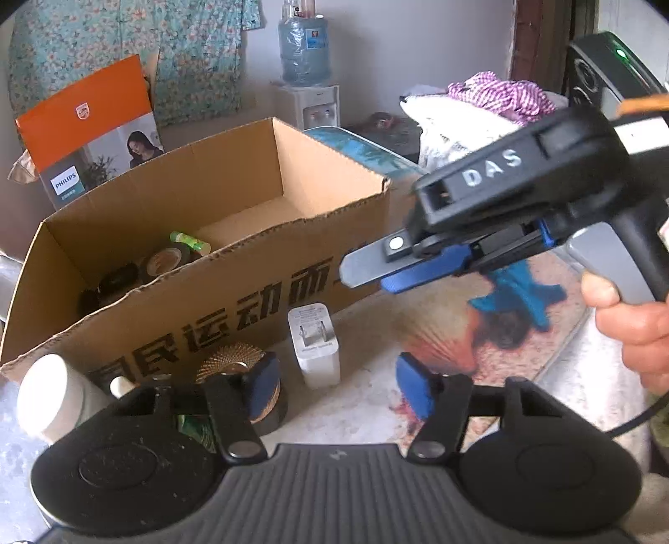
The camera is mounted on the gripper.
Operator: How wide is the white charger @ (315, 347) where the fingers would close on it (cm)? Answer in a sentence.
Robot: The real width of the white charger @ (315, 347) is roughly 2.9 cm.
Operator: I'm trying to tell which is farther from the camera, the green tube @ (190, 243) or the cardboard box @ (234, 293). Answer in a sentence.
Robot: Of the green tube @ (190, 243) and the cardboard box @ (234, 293), the camera is farther from the green tube.
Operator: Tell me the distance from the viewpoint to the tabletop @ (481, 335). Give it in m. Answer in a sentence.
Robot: Measured from the camera, the tabletop @ (481, 335) is 0.256 m away.
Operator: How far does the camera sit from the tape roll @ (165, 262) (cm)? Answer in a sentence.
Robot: The tape roll @ (165, 262) lies at roughly 32.3 cm from the camera.
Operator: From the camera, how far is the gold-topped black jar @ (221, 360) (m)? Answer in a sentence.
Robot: From the viewpoint of this photo, the gold-topped black jar @ (221, 360) is 0.198 m away.
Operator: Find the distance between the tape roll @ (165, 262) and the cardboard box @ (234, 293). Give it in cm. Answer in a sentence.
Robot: The real-world distance between the tape roll @ (165, 262) and the cardboard box @ (234, 293) is approximately 18.8 cm.
